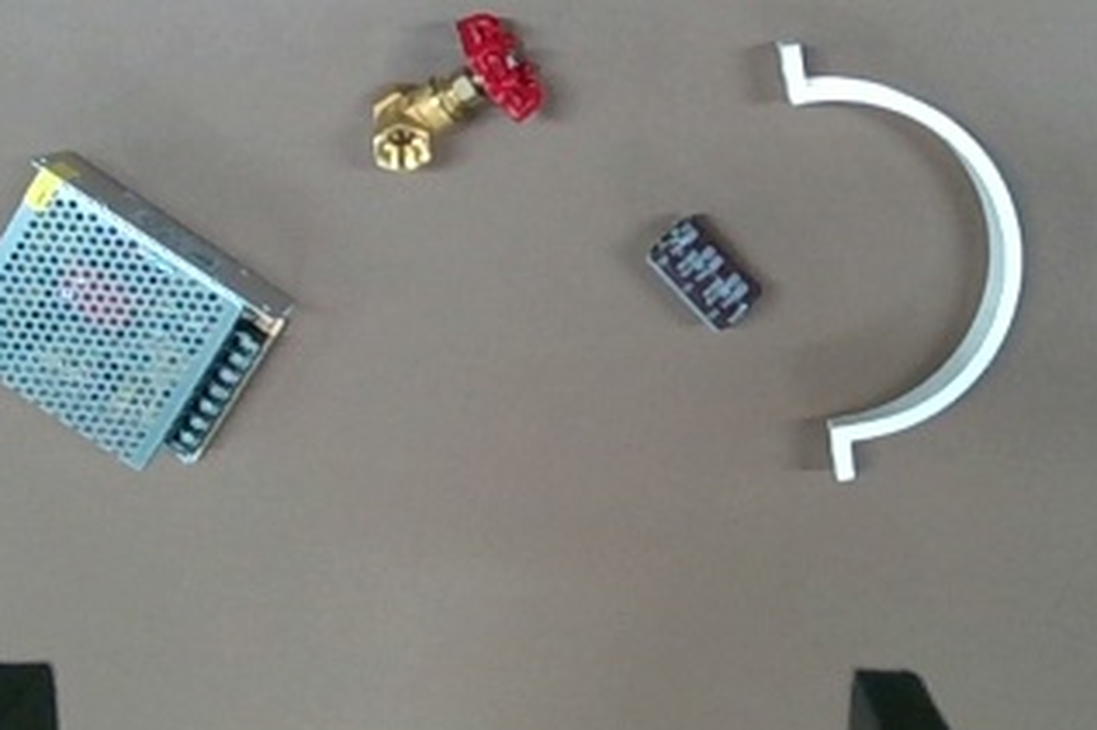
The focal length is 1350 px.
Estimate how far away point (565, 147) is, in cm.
61.2
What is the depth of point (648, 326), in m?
0.62
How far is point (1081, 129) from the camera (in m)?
0.59
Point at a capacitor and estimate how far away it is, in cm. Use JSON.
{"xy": [700, 271], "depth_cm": 58.9}
